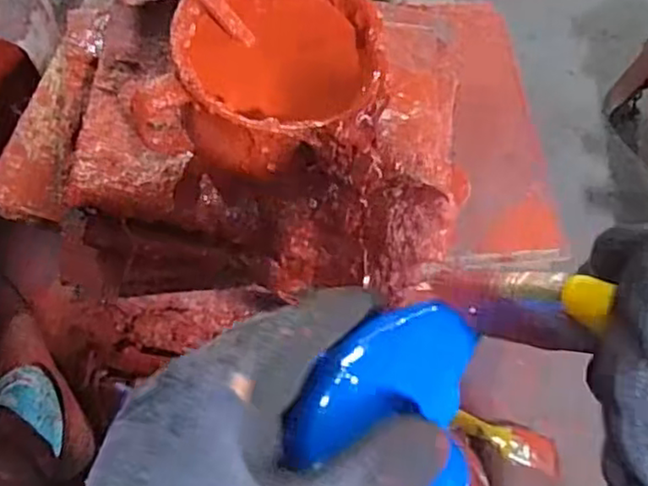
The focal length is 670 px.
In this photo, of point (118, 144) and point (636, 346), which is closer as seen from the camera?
point (636, 346)

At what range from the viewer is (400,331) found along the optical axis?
0.867 ft

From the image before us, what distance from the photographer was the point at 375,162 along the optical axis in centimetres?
45.7

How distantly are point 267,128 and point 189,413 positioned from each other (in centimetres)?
22.7

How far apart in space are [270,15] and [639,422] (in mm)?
370

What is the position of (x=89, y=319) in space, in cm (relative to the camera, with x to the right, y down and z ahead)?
(-29.2, 9.5, 82.5)

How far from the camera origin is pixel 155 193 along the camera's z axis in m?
0.48

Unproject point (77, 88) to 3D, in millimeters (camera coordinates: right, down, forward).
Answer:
(-214, -134, 563)

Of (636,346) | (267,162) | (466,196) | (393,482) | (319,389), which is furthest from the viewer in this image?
(466,196)

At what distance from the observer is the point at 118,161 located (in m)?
0.49

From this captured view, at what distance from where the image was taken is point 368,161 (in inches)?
17.93

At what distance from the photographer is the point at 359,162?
0.45m

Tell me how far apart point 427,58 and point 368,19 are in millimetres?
136

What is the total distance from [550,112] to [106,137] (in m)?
0.73

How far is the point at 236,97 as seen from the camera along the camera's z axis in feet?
1.47

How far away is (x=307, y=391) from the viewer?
0.813ft

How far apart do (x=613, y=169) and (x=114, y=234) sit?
782 mm

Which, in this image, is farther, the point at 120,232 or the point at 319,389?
the point at 120,232

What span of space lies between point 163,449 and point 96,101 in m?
0.37

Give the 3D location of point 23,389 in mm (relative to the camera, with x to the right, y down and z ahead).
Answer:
(-295, 142, 652)

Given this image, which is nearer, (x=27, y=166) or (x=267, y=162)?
(x=267, y=162)

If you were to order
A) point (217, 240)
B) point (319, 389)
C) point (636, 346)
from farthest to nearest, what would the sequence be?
point (217, 240)
point (319, 389)
point (636, 346)

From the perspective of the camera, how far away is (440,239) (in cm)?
50.5
